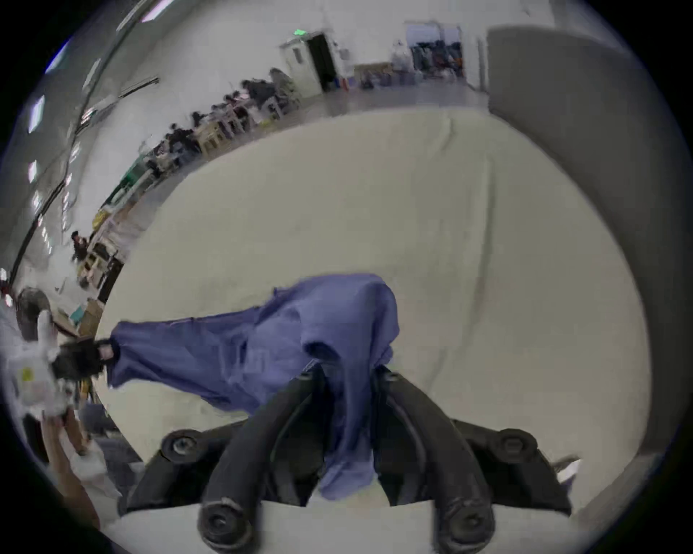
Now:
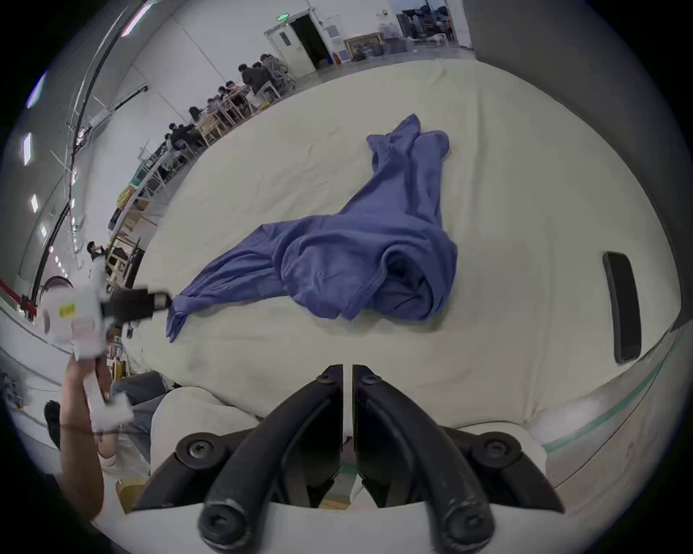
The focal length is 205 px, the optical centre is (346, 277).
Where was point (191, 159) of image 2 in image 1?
[185, 166]
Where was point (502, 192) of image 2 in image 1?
[470, 404]
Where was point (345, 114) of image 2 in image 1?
[318, 195]
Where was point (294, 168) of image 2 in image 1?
[242, 280]
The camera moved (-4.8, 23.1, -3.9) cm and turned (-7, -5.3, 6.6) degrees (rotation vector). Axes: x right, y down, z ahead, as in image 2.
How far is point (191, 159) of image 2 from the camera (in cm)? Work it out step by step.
In image 1: (185, 166)
Lens distortion: too large to triangulate
Depth: about 421.3 cm
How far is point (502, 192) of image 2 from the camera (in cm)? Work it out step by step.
In image 1: (470, 404)
Lens distortion: too large to triangulate
Depth: about 22.2 cm
